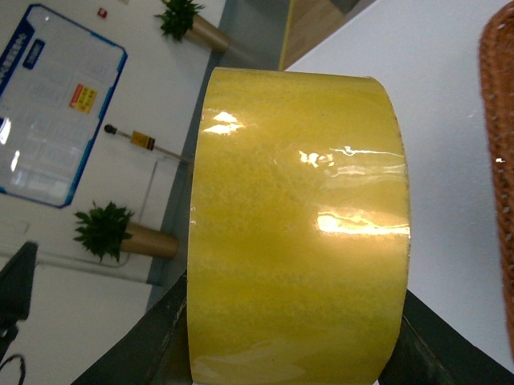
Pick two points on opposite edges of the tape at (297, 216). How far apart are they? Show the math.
Real size ≈ 4.7 cm
Edge pixels: (189, 225), (409, 236)
Size in pixels = √((409 − 189)² + (236 − 225)²) = 220 px
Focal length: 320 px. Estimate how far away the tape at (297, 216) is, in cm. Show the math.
Distance from the camera = focal length × real size ÷ size in pixels = 320 × 4.7 ÷ 220 = 6.8 cm
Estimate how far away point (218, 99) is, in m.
0.077
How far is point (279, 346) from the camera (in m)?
0.072
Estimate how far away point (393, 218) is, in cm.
6.9
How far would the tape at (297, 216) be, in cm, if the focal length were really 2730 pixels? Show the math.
Distance from the camera = focal length × real size ÷ size in pixels = 2730 × 4.7 ÷ 220 = 58.3 cm
